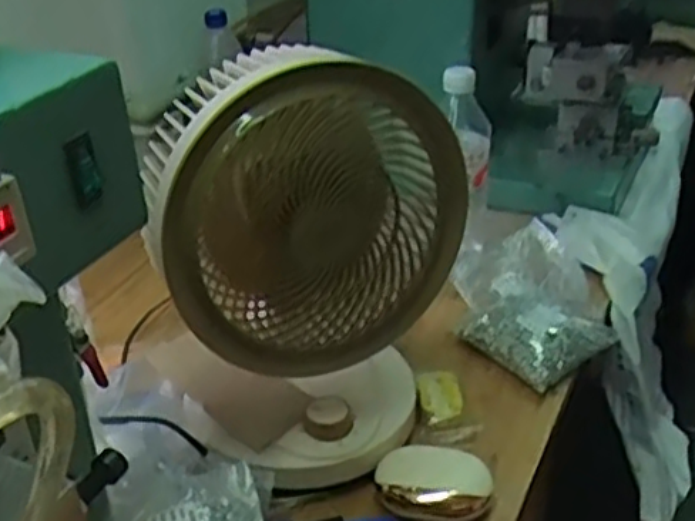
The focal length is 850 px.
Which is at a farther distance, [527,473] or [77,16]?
[77,16]

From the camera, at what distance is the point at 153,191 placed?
22.03 inches

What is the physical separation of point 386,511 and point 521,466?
12.6cm

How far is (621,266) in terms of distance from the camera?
3.192 feet

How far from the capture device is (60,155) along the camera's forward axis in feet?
1.130

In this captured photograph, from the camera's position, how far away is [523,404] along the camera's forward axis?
0.766 meters

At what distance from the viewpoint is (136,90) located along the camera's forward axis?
1.196 meters

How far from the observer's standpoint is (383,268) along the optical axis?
0.644 m

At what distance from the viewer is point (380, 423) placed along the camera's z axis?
0.677 meters

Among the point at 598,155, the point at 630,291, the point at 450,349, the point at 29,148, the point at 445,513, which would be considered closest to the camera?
the point at 29,148

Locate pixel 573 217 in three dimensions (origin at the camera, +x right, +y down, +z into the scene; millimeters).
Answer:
(271, -52, 1042)

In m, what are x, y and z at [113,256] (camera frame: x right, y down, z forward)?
(-0.272, -0.004, 0.979)

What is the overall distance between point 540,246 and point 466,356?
0.173m

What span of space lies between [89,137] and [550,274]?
2.114ft

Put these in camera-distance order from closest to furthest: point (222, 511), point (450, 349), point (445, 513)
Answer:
point (222, 511) → point (445, 513) → point (450, 349)

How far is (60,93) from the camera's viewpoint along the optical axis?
1.106 feet

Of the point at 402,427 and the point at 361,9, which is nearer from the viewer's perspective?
the point at 402,427

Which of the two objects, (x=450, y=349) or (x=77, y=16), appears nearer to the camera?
(x=450, y=349)

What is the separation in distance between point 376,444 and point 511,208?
544 millimetres

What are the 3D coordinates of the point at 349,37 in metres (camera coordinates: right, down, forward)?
(0.003, -0.319, 1.221)

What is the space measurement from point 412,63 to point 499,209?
0.225 metres

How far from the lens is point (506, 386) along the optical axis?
2.571 ft

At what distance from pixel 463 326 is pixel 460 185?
27.6cm
